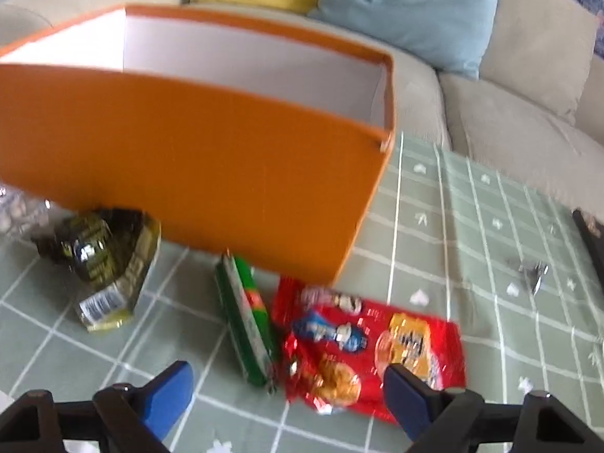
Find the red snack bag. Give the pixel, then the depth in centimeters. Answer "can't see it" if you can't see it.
[367, 352], 19.9 centimetres
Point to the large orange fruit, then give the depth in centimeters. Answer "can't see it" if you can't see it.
can't see it
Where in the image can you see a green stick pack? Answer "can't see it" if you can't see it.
[246, 320]
